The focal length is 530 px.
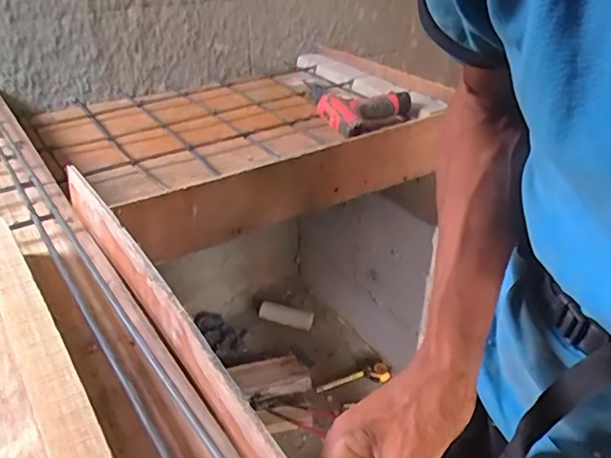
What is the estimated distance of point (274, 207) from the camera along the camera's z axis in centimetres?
91.6

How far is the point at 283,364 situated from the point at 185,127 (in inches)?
31.31

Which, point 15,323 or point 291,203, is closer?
point 15,323

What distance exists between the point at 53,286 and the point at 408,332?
118.2cm

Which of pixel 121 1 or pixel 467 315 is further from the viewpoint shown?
pixel 121 1

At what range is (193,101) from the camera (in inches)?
51.53

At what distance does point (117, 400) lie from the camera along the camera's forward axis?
0.446m

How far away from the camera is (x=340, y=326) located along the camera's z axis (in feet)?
5.968

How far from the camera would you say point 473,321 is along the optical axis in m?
0.374

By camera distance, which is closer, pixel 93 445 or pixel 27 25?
pixel 93 445

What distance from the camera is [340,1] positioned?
152.5 centimetres

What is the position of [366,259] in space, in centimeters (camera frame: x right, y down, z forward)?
(18.1, 9.0, 155.4)

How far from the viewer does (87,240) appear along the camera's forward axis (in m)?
0.652

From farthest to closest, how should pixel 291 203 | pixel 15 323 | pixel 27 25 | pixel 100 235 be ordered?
pixel 27 25
pixel 291 203
pixel 100 235
pixel 15 323

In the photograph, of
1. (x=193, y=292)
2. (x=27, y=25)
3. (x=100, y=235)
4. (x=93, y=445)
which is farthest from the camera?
(x=193, y=292)

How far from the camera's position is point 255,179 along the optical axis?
0.859m

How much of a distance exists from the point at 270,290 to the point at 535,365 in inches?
57.31

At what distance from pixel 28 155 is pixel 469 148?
0.693 meters

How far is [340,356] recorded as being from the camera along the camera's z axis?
1.754 metres

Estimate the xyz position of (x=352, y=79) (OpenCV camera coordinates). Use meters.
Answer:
(0.123, -0.383, 1.352)

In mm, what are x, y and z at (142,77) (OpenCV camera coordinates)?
(-405, -378, 1334)

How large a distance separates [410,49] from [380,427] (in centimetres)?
164.8

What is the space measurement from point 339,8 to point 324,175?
2.641 feet
